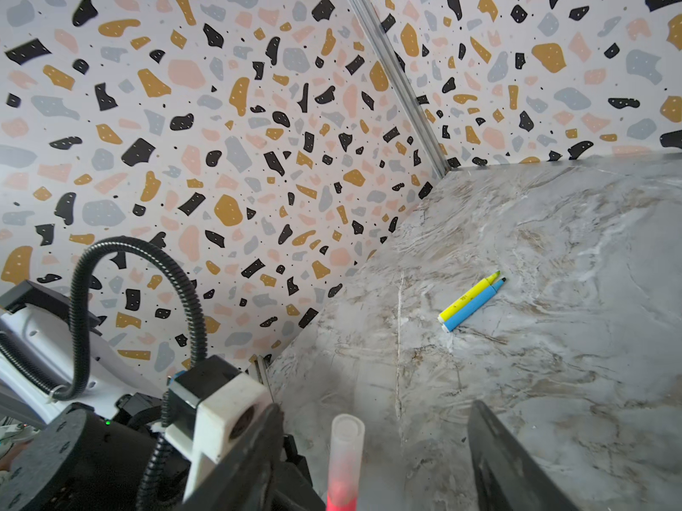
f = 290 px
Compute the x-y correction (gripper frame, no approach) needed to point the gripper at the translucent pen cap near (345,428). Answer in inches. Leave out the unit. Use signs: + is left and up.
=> [0.5, -1.5]
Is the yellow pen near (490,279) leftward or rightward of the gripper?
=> right
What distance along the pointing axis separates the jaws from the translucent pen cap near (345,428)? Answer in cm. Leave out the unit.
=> 2.1
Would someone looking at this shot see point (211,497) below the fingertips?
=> yes
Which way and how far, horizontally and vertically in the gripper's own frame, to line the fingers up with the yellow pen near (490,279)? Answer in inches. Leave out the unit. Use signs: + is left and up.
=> [-7.5, -6.2]
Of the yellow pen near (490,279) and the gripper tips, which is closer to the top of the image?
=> the yellow pen near (490,279)
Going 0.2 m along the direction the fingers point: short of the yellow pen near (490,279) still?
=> yes
